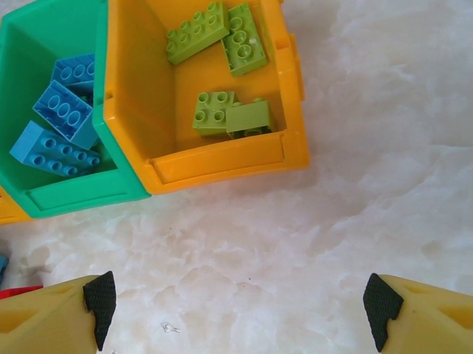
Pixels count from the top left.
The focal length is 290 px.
If you covered the right half of this photo with your hand, would most of the orange bin at (151,94) still be visible? Yes.
If the camera swivels sideways, in which direction, right or left, does the orange bin at (151,94) get centred before it is lost? Left.
